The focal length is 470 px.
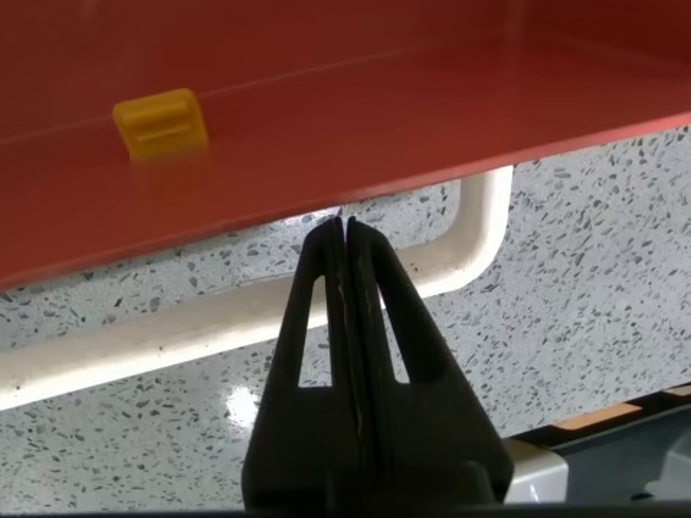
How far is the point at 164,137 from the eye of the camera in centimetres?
9.2

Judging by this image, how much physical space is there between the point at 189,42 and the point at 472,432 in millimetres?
106

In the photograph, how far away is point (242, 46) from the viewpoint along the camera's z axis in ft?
0.375

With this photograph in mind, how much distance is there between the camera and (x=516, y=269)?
0.185 meters

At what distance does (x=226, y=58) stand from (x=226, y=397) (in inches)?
4.92

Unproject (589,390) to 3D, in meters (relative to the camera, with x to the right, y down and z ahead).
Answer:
(0.123, 0.067, 0.246)

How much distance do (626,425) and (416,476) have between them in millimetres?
353

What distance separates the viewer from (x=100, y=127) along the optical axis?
112mm

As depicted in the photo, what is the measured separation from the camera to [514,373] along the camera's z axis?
8.67 inches

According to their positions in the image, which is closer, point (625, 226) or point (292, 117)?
point (292, 117)

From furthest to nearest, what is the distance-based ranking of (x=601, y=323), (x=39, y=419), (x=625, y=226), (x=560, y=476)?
(x=560, y=476)
(x=601, y=323)
(x=625, y=226)
(x=39, y=419)

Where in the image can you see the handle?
(69,360)

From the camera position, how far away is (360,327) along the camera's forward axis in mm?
88

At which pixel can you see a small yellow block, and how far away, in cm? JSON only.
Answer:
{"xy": [160, 123], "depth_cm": 9.0}

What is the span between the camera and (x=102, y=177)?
9.0 cm

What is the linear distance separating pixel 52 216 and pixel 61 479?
0.150 metres

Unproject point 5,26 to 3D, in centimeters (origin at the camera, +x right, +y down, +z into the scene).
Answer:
(-7.7, -5.3, 9.8)

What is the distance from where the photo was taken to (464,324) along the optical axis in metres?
0.193

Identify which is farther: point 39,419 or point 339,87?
point 39,419
